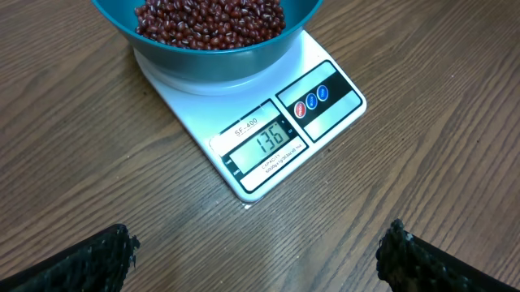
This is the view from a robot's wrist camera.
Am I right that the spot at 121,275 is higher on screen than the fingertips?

no

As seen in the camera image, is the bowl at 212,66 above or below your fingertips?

above

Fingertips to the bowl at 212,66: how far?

0.117 metres

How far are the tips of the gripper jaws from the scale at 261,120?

0.145 metres

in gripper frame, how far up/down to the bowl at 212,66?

up: 0.044 metres

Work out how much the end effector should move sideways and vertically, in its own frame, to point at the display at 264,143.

right: 0.003 metres, down: 0.024 metres

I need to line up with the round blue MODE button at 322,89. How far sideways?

right: 0.057 metres

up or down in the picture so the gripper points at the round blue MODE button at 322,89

up

